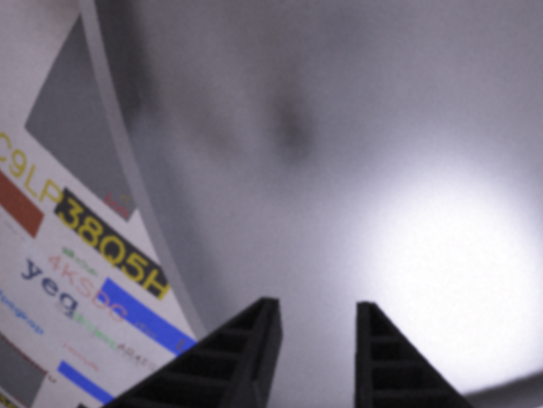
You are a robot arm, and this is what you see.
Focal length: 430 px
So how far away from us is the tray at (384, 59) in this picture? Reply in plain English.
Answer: Close to 0.123 m.
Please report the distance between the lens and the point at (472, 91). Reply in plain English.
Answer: 0.122 m or so.
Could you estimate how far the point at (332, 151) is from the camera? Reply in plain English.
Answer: Its depth is about 0.138 m.
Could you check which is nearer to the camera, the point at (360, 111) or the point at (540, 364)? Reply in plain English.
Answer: The point at (360, 111) is closest.
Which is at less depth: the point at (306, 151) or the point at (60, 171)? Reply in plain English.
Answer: Closer: the point at (306, 151)
